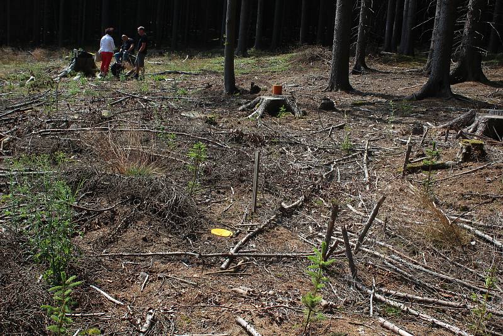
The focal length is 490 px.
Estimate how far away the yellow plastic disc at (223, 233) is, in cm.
511.3
